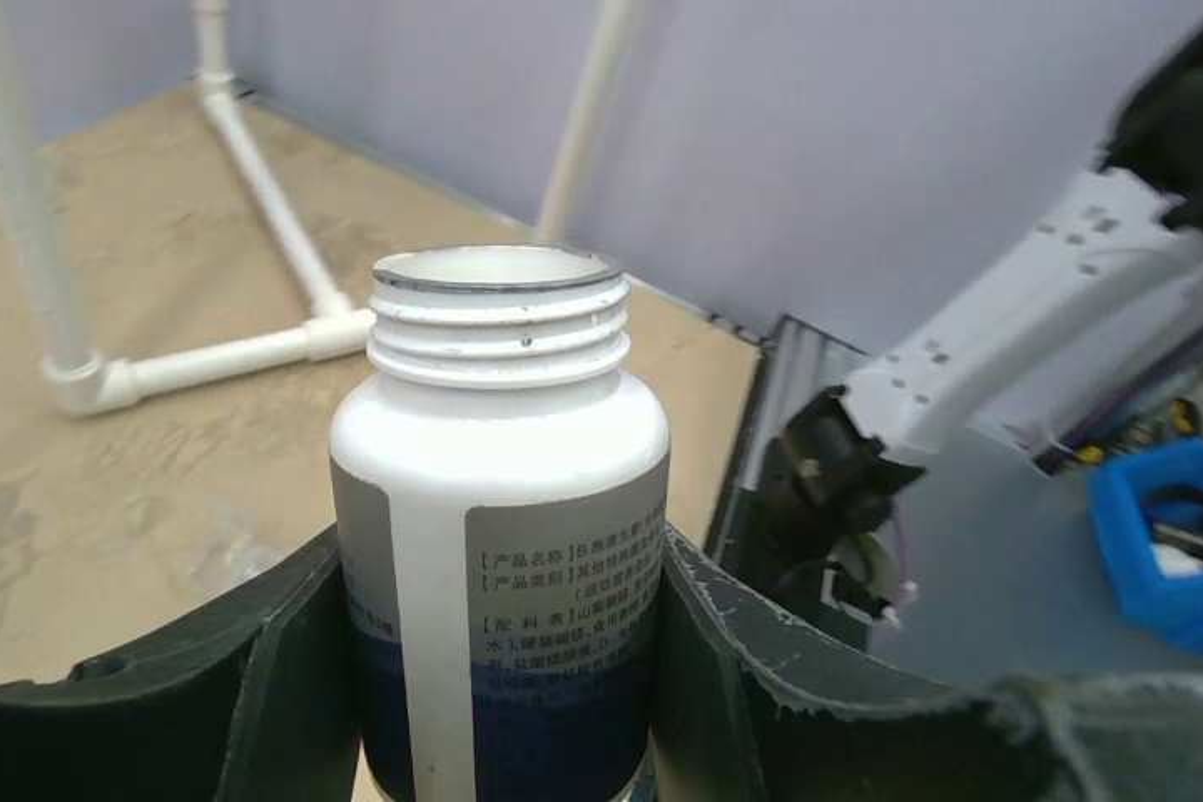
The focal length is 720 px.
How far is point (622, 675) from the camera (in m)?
0.105
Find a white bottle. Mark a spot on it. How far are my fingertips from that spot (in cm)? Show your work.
Where the fingertips would meet: at (511, 524), depth ≈ 14.8 cm
White bottle: at (500, 438), depth ≈ 9.1 cm
Ahead = object depth - fingertip depth = 9.1 - 14.8 = -5.7 cm
Right of the fingertips ≈ 0.1 cm
Down from the fingertips ≈ -2.0 cm
Distance = √(ahead² + right² + down²) = √((-5.7)² + 0.1² + (-2.0)²) = 6.0 cm
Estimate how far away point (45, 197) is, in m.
0.386
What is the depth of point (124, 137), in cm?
70.8
